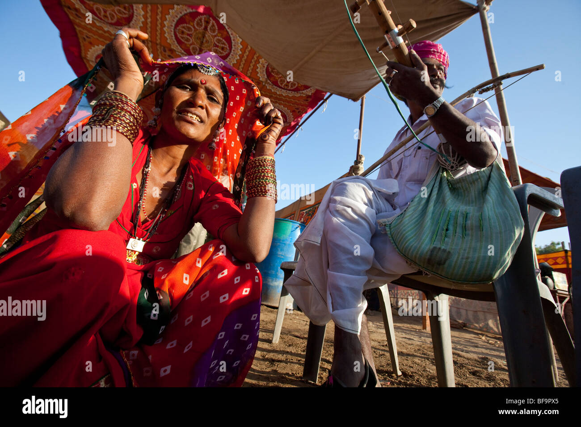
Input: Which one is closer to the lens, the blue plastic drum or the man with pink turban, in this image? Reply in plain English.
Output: The man with pink turban, I think.
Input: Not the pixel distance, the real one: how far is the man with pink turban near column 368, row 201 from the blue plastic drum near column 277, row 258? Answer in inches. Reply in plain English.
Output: 92.6in or so.
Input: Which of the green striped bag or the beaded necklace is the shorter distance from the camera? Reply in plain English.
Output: Going with the green striped bag.
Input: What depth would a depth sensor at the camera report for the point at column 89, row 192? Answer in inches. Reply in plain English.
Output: Around 30.2in.
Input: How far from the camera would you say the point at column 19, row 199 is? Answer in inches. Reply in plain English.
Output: It's about 38.7in away.
